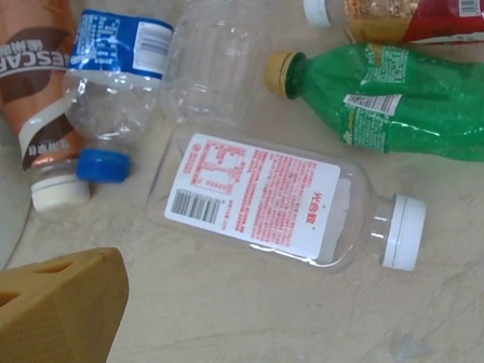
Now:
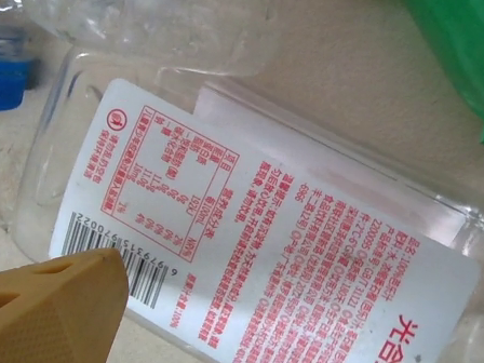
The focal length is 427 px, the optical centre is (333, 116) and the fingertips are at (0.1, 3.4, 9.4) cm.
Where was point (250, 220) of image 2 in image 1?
[252, 171]
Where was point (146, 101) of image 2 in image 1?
[208, 138]
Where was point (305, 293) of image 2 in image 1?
[277, 192]
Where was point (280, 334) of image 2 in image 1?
[269, 213]
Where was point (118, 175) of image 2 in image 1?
[197, 168]
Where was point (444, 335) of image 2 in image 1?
[332, 193]
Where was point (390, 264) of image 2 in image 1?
[307, 173]
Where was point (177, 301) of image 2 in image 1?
[224, 215]
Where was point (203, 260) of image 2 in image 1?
[235, 192]
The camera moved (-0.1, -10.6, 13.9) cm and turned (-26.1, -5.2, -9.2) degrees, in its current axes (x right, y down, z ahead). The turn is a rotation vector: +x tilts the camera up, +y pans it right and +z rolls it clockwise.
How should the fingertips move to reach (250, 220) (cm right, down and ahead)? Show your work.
In image 1: (252, 171)
Lens distortion: small
Without the rotation = (252, 171) rotated by (26.1, 5.2, 9.2) degrees = (297, -39)
Parallax in y = -39 - 220 = -259 px
Pixels from centre = -39 - 116 = -155 px
Depth = (focal length · move down - pixels from centre · move ahead) / parallax = (427 · (-10.6) - (-155) · 13.9) / (-259) = (-4526.2 - (-2154.5)) / (-259) = -2371.7 / (-259) = 9.2 cm
Right of the camera = (x - centre x) · depth / focal length = (250 - 333) · 9.2 / 427 = -1.8 cm
Down from the camera = (y - centre y) · depth / focal length = (220 - 116) · 9.2 / 427 = 2.2 cm
From the fingertips = (right, down, depth) - fingertips = (-1.8, 2.2, 9.2) - (0.1, 3.4, 9.4) = (-1.9, -1.2, -0.2) cm
Between the fingers? maybe
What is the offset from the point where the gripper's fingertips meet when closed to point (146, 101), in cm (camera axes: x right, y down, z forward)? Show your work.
In image 1: (208, 138)
Lens distortion: small
Without the rotation = (208, 138) rotated by (26.1, 5.2, 9.2) degrees = (254, -84)
Parallax in y = -84 - 101 = -185 px
Pixels from centre = -84 - 116 = -200 px
Depth = (focal length · move down - pixels from centre · move ahead) / parallax = (427 · (-10.6) - (-200) · 13.9) / (-185) = (-4526.2 - (-2780)) / (-185) = -1746.2 / (-185) = 9.4 cm
Right of the camera = (x - centre x) · depth / focal length = (146 - 333) · 9.4 / 427 = -4.1 cm
Down from the camera = (y - centre y) · depth / focal length = (101 - 116) · 9.4 / 427 = -0.3 cm
From the fingertips = (right, down, depth) - fingertips = (-4.1, -0.3, 9.4) - (0.1, 3.4, 9.4) = (-4.2, -3.7, 0.0) cm
Between the fingers? no
